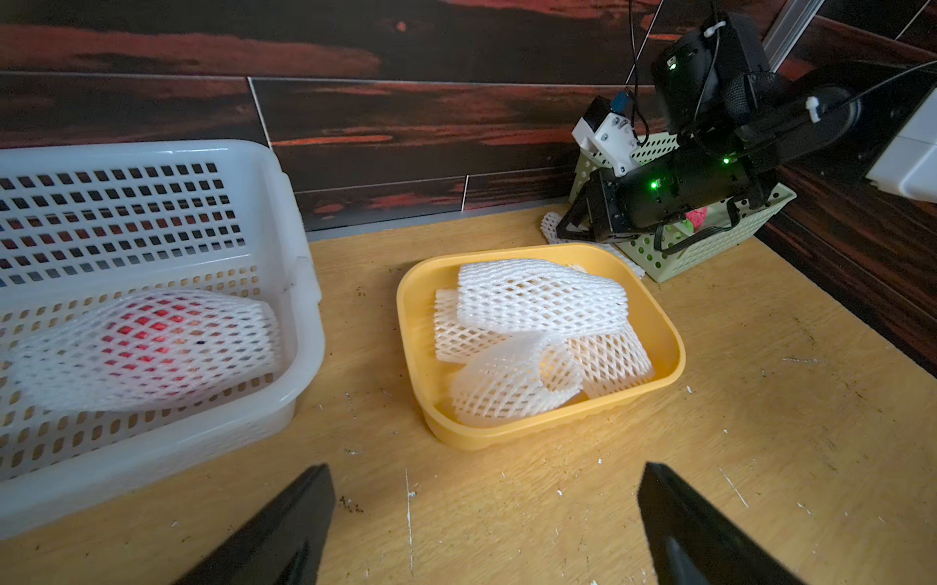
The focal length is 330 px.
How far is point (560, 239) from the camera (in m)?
0.433
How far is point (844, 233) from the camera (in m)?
0.501
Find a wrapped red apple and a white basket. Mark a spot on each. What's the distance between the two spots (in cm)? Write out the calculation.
Wrapped red apple: at (146, 345), depth ≈ 20.4 cm
White basket: at (303, 304), depth ≈ 20.5 cm
Difference in the image plane ≈ 10.0 cm
Depth difference = 20.5 − 20.4 = 0.1 cm
Total distance = √(difference in the image plane² + depth difference²) = √(10.0² + 0.1²) = 10.0 cm
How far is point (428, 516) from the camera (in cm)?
23.6
